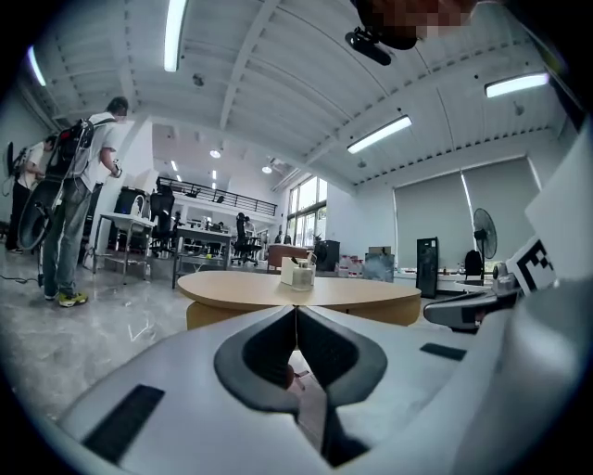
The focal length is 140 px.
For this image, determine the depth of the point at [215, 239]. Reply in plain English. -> The depth of the point at [215, 239] is 1.72 meters.
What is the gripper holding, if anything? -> Nothing that can be seen
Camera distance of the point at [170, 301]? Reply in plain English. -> The depth of the point at [170, 301] is 1.02 meters.
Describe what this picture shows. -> A fisheye view over a gripper's black-edged jaws shows a light wooden table with small items on it in a large, white-walled workspace with desks, chairs, a fan and people standing on the left.
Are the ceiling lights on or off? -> On
